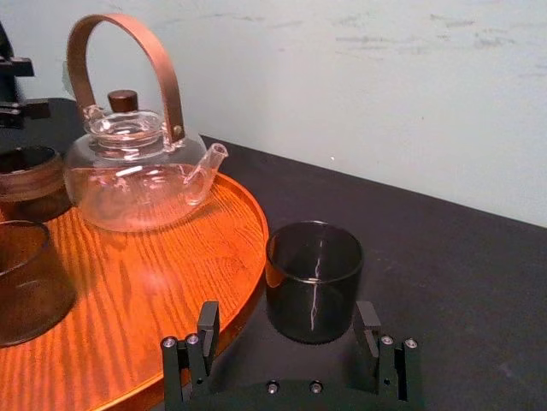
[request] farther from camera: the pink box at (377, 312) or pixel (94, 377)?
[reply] Not in the image.
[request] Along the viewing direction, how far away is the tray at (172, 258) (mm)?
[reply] 309 mm.
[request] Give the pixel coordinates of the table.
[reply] (444, 258)
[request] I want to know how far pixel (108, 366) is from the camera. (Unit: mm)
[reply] 216 mm.
